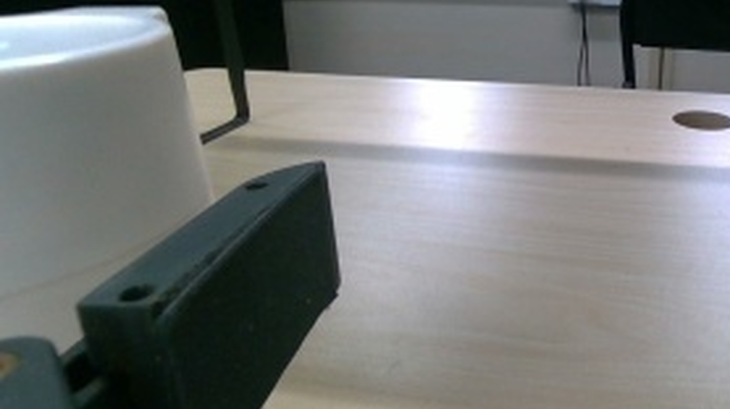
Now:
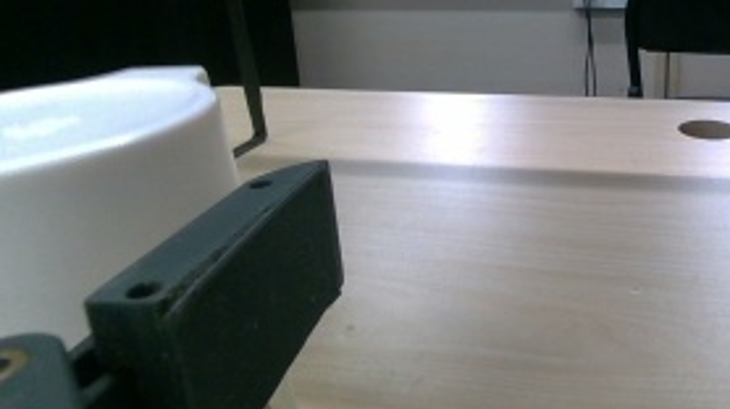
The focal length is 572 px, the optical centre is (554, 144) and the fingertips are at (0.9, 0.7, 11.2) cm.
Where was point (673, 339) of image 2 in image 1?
[666, 326]
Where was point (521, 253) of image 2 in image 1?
[509, 236]
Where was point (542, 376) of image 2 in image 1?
[527, 361]
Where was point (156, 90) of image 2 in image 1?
[102, 24]
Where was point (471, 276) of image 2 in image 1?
[455, 259]
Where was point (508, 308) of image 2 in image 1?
[493, 291]
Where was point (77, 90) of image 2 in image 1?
[16, 22]
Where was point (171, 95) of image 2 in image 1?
[120, 29]
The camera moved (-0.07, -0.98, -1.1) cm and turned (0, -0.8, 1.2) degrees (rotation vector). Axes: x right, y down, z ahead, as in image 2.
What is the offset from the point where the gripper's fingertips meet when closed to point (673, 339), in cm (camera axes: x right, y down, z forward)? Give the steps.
Same point in image 1: (666, 326)
Lens distortion: small
With the camera's turn undone = (666, 326) rotated by (0, 0.8, -1.2) degrees = (678, 324)
Parallax in y = 324 − 339 = -15 px
Pixels from centre = 324 − 144 = 180 px
Depth = (focal length × move down − pixels from centre × move ahead) ÷ parallax = (572 × (-0.98) − 180 × (-1.1)) ÷ (-15) = (-560.56 − (-198)) ÷ (-15) = -362.56 ÷ (-15) = 24.2 cm
Right of the camera = (x − centre x) × depth ÷ focal length = (673 − 554) × 24.2 ÷ 572 = 5.0 cm
Down from the camera = (y − centre y) × depth ÷ focal length = (339 − 144) × 24.2 ÷ 572 = 8.2 cm
From the fingertips = (right, down, depth) − fingertips = (5.0, 8.2, 24.2) − (0.9, 0.7, 11.2) = (4.1, 7.5, 13.0) cm
Between the fingers? no
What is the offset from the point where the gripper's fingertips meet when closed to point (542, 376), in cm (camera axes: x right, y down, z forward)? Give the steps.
Same point in image 1: (527, 361)
Lens distortion: small
With the camera's turn undone = (527, 361) rotated by (0, 0.8, -1.2) degrees = (540, 361)
Parallax in y = 361 − 376 = -15 px
Pixels from centre = 361 − 144 = 217 px
Depth = (focal length × move down − pixels from centre × move ahead) ÷ parallax = (572 × (-0.98) − 217 × (-1.1)) ÷ (-15) = (-560.56 − (-238.7)) ÷ (-15) = -321.86 ÷ (-15) = 21.5 cm
Right of the camera = (x − centre x) × depth ÷ focal length = (542 − 554) × 21.5 ÷ 572 = -0.5 cm
Down from the camera = (y − centre y) × depth ÷ focal length = (376 − 144) × 21.5 ÷ 572 = 8.7 cm
From the fingertips = (right, down, depth) − fingertips = (-0.5, 8.7, 21.5) − (0.9, 0.7, 11.2) = (-1.4, 8.0, 10.3) cm
Between the fingers? no
